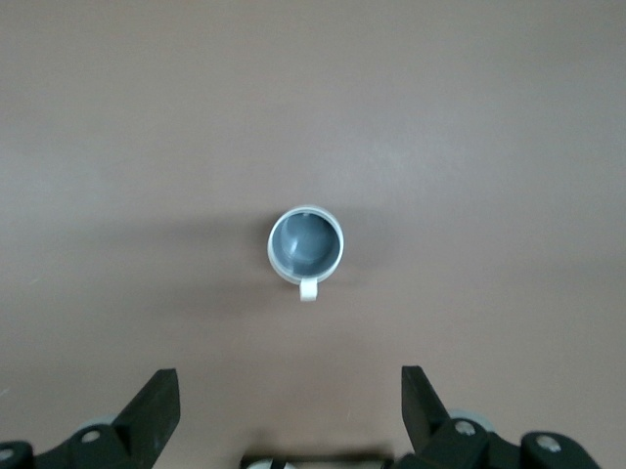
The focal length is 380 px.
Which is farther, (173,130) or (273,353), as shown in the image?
(273,353)

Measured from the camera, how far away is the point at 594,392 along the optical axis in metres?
0.530

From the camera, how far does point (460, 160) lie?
19.49 inches

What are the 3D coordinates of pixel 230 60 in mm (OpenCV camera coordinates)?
(-110, -227, 484)

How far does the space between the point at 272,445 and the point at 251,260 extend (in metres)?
0.274

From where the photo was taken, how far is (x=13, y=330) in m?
0.532

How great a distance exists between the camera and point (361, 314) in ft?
1.711

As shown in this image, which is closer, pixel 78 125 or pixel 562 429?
pixel 78 125

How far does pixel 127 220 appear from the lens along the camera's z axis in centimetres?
51.1

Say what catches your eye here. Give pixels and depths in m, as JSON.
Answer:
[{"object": "cup", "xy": [306, 243], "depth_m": 0.487}]

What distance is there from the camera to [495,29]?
0.475 metres

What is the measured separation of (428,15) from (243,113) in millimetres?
267

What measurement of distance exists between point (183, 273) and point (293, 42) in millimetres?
338

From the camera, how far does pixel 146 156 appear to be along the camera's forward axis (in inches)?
19.70

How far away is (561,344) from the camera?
52.2cm

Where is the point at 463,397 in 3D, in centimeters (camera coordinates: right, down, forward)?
(21.0, 22.9, 53.3)

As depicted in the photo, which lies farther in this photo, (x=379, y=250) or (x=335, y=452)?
(x=335, y=452)

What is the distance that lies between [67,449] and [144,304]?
1.513ft
